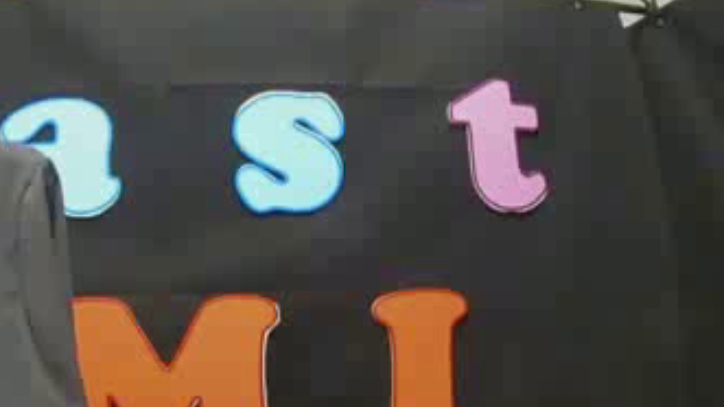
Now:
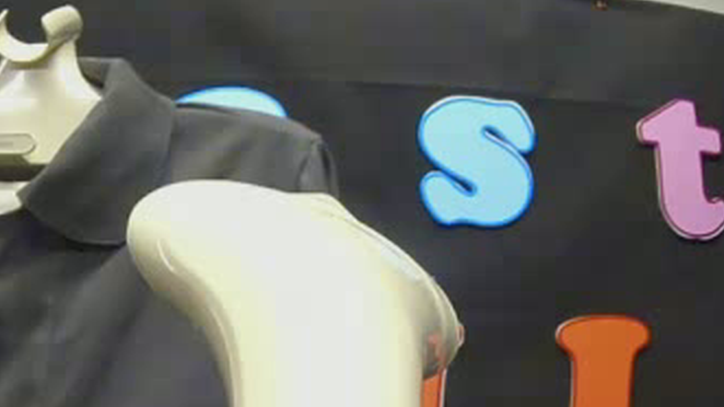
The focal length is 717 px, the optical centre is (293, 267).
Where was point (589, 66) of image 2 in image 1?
[403, 54]
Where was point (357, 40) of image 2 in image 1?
[180, 45]
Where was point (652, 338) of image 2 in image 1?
[470, 308]
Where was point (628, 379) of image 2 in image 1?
[449, 349]
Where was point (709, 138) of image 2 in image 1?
[525, 115]
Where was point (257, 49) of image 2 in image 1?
[84, 60]
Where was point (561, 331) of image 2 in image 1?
[376, 306]
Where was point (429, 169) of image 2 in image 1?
[243, 162]
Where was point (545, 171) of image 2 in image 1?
[355, 157]
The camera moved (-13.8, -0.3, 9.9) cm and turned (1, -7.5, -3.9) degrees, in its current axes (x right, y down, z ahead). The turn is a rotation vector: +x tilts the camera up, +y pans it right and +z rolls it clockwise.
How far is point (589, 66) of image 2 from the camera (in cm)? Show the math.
Match in image 1: (403, 54)
Lens distortion: too large to triangulate
Depth ~ 120.6 cm
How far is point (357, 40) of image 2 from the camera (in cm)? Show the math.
Match in image 1: (180, 45)
Lens distortion: too large to triangulate
Depth ~ 121.0 cm
